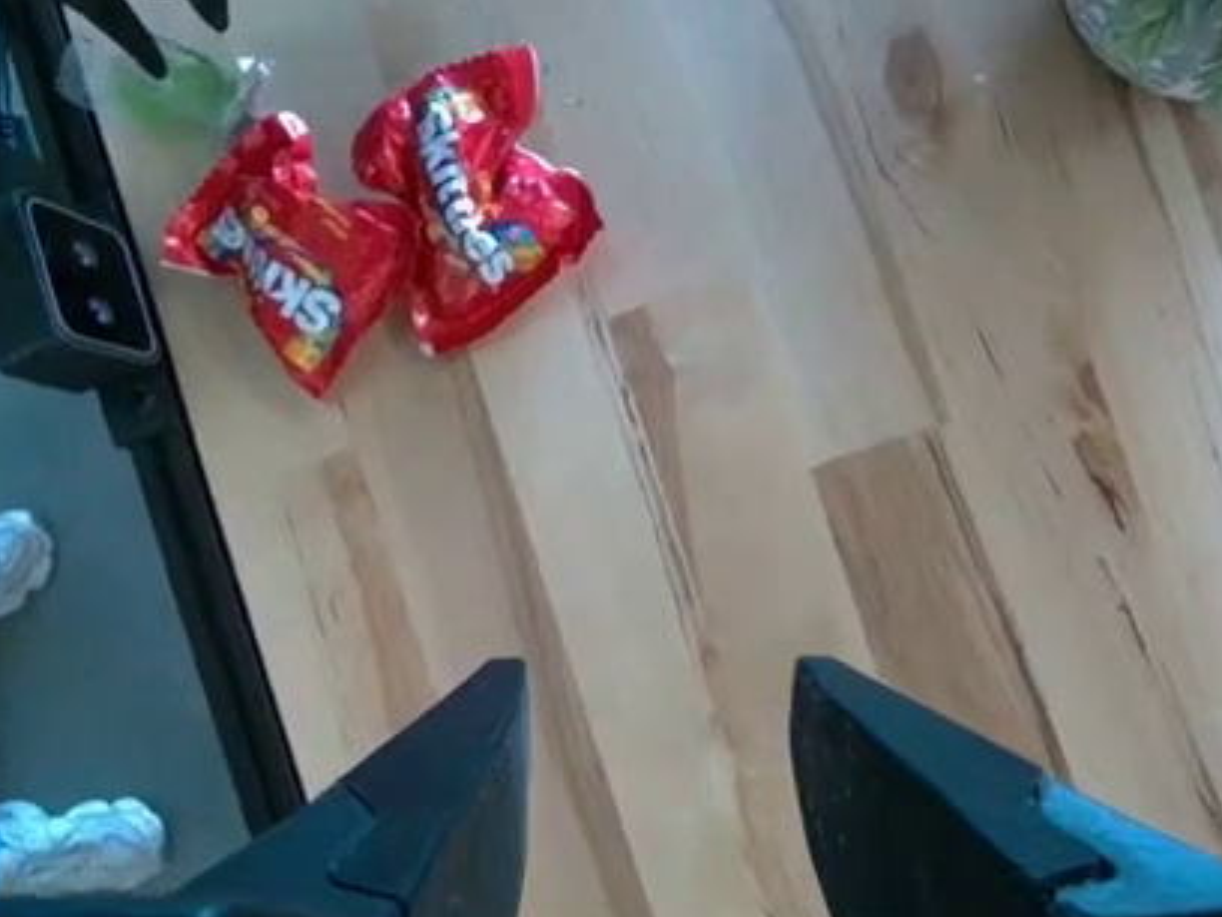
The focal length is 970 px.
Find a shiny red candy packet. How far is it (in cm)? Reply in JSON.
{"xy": [507, 205], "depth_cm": 28.7}
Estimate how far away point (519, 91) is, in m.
0.289
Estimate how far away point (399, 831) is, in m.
0.066
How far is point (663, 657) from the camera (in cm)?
29.9
